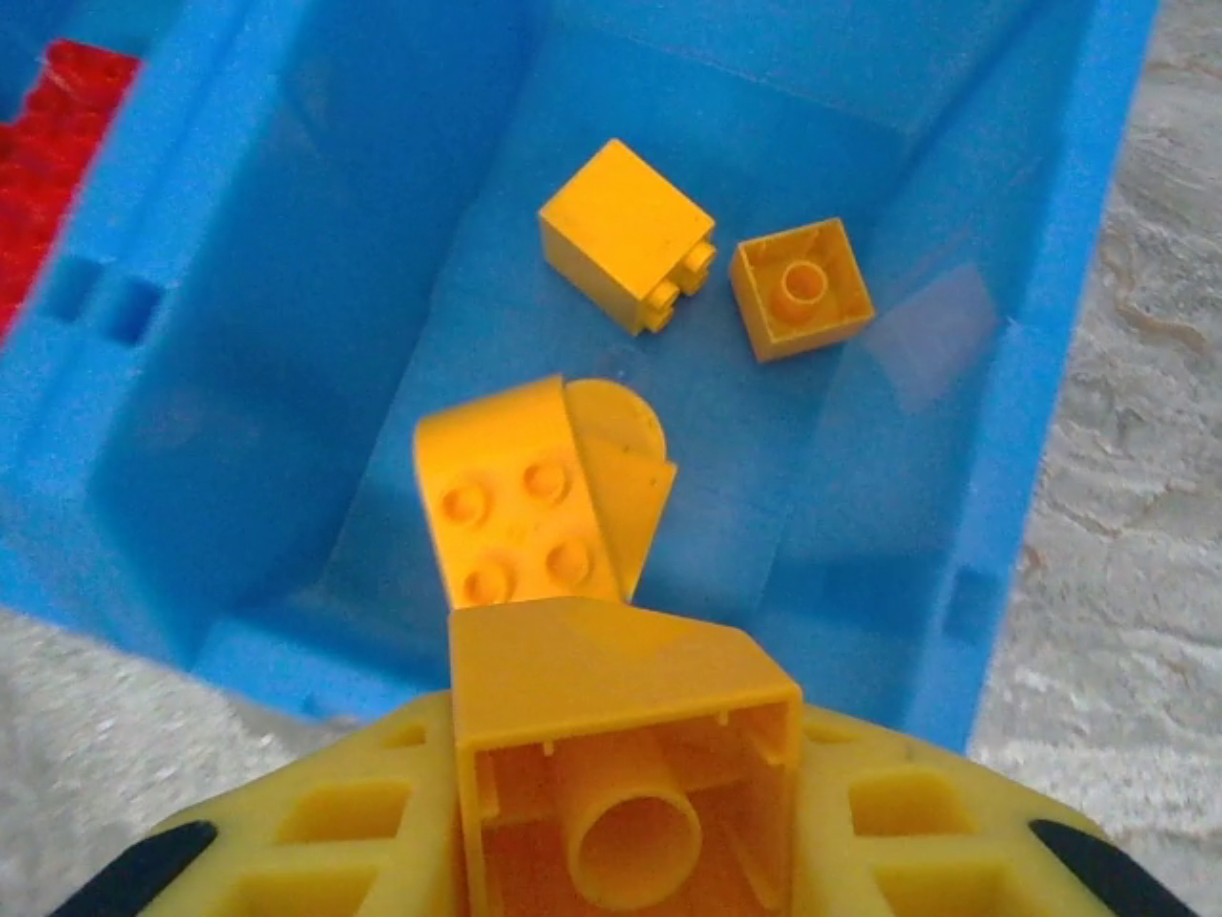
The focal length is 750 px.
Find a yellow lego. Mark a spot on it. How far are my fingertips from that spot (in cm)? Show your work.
Where the fingertips would meet: at (621, 741), depth ≈ 9.3 cm
Yellow lego: at (625, 237), depth ≈ 20.5 cm
Ahead = object depth - fingertip depth = 20.5 - 9.3 = 11.2 cm
Right of the fingertips ≈ 0.2 cm
Down from the fingertips ≈ -9.6 cm
Straight-line distance = √(ahead² + right² + down²) = √(11.2² + 0.2² + (-9.6)²) = 14.8 cm
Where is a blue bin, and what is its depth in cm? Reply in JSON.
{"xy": [325, 276], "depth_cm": 16.5}
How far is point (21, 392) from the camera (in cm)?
11.7
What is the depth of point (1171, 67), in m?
0.255
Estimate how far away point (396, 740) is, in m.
0.081
